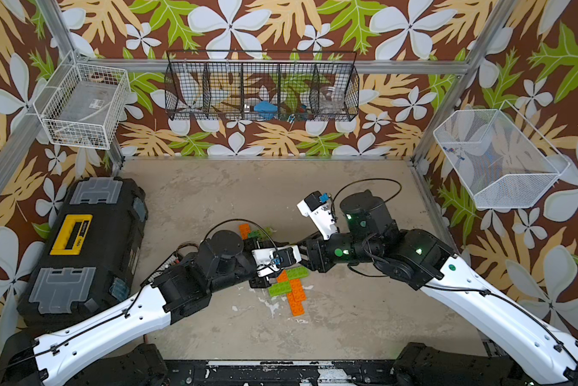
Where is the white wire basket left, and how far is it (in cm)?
(81, 106), 86.7 cm
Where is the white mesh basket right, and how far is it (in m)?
(489, 150), 0.894 m
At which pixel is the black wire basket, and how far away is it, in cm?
(306, 86), 98.8 cm
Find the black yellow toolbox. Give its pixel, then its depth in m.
(86, 268), 0.751 m
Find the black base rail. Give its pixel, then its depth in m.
(378, 378), 0.755 m
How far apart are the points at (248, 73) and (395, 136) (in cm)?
62.5
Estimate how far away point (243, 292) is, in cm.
90.3
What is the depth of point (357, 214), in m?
0.510
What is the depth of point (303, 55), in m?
0.944
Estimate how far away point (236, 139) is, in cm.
120.4
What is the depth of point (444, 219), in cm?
110.7
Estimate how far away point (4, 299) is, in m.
0.696
